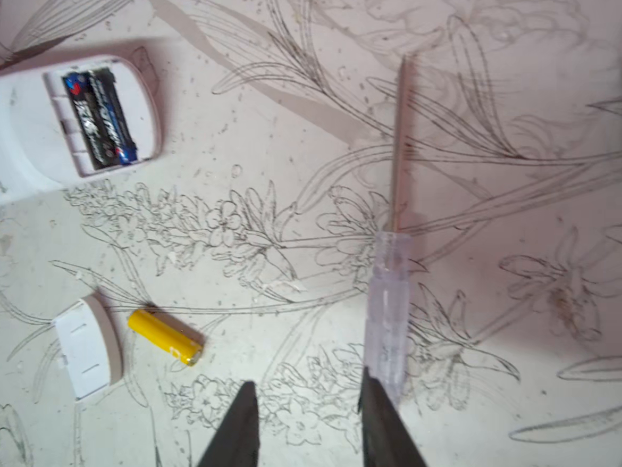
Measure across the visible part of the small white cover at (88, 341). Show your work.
True size ≈ 4.9 cm
Edges: (76, 301), (103, 387)
Size in the image = √((103 − 76)² + (387 − 301)²) = 90 px
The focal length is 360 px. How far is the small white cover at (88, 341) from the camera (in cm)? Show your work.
Depth = focal length × true size / size in the image = 360 × 4.9 / 90 = 19.6 cm
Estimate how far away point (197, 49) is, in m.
0.196
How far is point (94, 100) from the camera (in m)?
0.180
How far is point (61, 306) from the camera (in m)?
0.222
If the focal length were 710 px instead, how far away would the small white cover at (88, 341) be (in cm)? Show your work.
Depth = focal length × true size / size in the image = 710 × 4.9 / 90 = 38.7 cm
